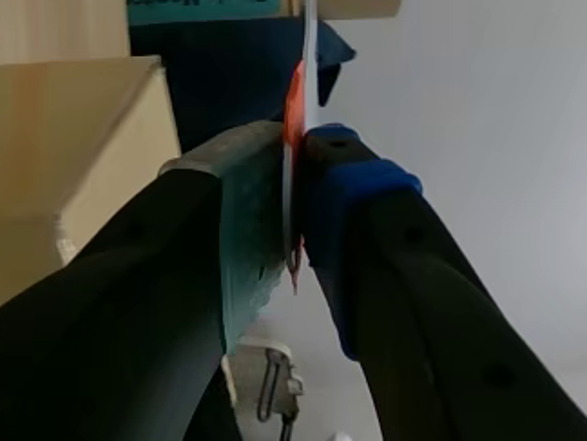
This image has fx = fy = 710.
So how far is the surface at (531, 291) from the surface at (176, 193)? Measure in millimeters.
Straight line: 2083 mm.
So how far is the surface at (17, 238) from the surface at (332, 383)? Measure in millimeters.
Straight line: 2569 mm.
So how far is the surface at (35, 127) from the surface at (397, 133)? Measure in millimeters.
Straight line: 1291 mm.
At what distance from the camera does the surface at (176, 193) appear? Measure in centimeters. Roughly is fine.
About 10 cm from the camera.
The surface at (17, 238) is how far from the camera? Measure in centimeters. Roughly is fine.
19 cm from the camera.
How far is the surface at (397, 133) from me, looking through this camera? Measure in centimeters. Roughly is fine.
That's 147 cm.
